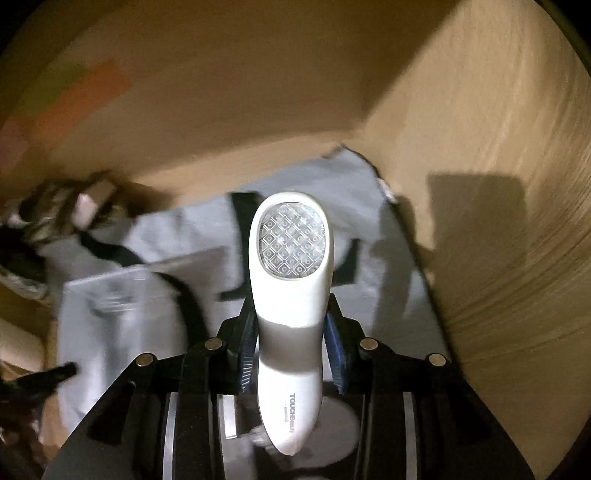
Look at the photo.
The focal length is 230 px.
Along the camera's viewing axis, the point at (107, 179) is 289 mm out.
A string stretched from the point at (399, 147) to the point at (107, 179) would measure 447 mm.
As the crow flies, the point at (357, 114) to the point at (313, 311) is 319 mm.
From the viewpoint of this photo, the point at (183, 186) is 358 mm away.
The estimated depth of the point at (357, 114) from the camera is 306 mm.
The point at (304, 82) lies at roughly 255 mm from the camera.
Comparing the point at (399, 147) with the point at (313, 311), the object at greater depth is the point at (399, 147).
